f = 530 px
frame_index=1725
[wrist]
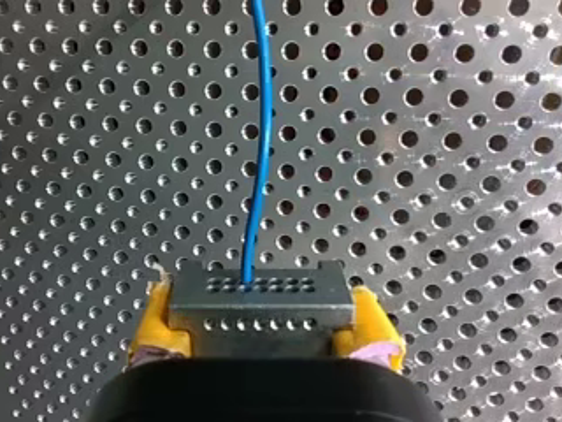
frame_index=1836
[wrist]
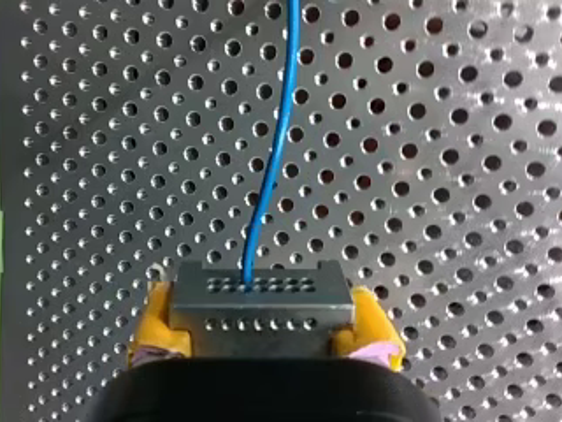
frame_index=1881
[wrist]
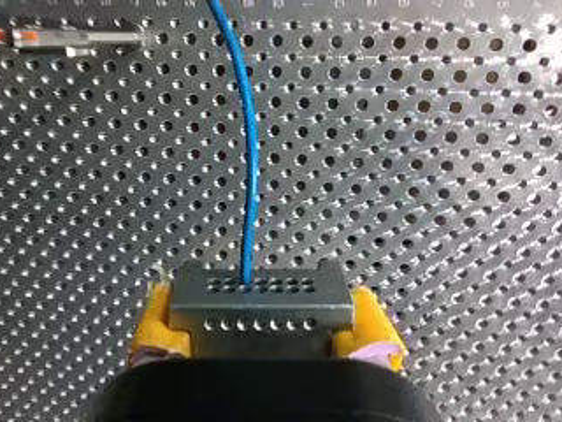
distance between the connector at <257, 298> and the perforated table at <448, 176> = 28.2 centimetres
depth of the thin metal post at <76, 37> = 26.0 centimetres
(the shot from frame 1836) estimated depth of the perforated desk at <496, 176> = 27.2 centimetres
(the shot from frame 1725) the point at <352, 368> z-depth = 8.4 centimetres
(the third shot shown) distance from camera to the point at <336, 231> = 39.9 centimetres
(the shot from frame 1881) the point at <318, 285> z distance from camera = 13.4 centimetres
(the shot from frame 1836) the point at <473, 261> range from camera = 28.5 centimetres
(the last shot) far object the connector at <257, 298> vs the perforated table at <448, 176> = The perforated table
